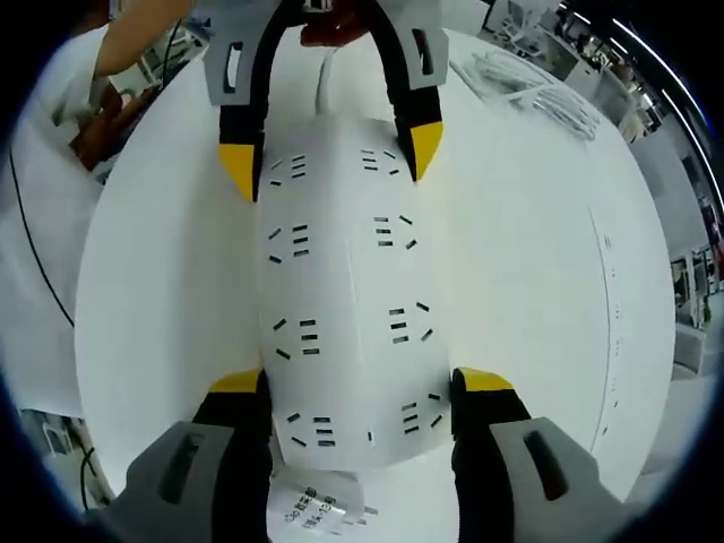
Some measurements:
grip width for the power strip (centimeters) = 8
camera range to the power strip (centimeters) = 10
